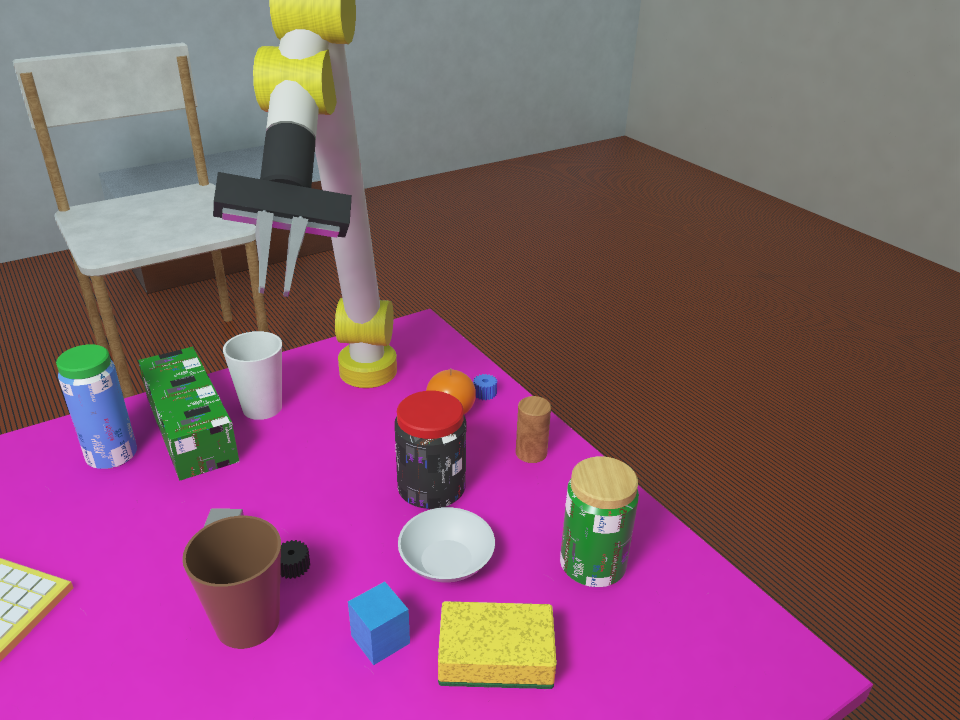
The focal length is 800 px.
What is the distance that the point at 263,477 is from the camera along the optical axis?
100.5cm

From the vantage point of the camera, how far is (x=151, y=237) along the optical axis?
203.6 cm

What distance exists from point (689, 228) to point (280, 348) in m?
2.539

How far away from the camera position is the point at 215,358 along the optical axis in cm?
240.8

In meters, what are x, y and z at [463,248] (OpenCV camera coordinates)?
(-0.064, -0.429, 3.082)

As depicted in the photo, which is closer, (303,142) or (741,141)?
(303,142)

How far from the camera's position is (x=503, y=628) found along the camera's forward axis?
0.776 m

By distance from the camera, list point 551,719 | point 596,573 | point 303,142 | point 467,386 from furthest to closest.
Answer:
1. point 467,386
2. point 596,573
3. point 303,142
4. point 551,719

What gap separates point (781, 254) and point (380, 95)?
1.772 meters

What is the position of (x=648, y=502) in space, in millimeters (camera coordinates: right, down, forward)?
(207, 175, 981)

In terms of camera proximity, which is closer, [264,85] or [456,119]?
[264,85]

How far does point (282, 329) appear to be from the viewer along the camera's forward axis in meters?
2.556

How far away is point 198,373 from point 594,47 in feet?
11.009

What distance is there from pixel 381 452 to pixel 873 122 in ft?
9.315

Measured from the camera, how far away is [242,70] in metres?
3.048

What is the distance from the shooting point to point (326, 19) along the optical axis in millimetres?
789

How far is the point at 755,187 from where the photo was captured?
366.7 cm
